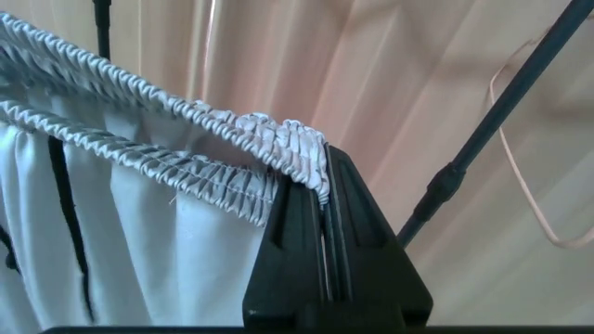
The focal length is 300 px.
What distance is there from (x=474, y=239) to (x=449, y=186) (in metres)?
0.45

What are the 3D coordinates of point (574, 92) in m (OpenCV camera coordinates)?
(0.471, -0.127, 0.502)

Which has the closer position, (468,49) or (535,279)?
(468,49)

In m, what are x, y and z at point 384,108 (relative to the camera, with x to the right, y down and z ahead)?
(0.190, -0.126, 0.633)

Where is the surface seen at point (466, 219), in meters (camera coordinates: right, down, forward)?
(0.402, 0.121, 0.701)

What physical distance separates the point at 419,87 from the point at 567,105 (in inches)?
9.63

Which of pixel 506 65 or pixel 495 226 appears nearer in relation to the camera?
pixel 506 65

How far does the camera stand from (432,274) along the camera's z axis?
825 millimetres

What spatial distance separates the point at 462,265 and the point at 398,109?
463 mm

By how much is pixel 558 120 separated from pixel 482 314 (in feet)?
1.93

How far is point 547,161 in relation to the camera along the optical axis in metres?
0.57

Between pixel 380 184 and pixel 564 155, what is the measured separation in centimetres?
34.9

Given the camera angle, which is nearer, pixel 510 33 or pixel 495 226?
pixel 510 33

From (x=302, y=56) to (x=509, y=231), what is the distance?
0.61m

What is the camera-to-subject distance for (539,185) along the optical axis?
0.60m

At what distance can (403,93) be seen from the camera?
60.3 centimetres

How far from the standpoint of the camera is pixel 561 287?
70.7cm

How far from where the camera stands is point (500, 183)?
0.63 m

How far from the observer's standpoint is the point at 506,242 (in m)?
0.70

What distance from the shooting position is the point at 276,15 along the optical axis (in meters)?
0.63

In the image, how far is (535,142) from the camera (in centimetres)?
56.4
